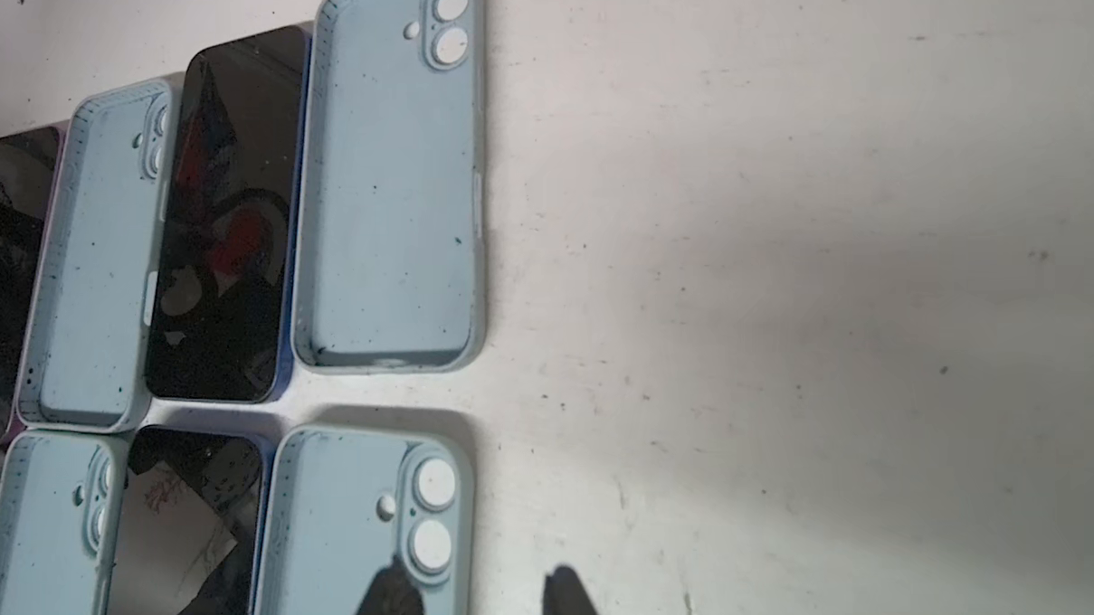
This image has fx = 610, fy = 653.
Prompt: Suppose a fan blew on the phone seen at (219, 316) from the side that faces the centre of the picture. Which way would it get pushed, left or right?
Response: Left.

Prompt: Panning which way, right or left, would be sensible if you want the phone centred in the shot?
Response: Left.

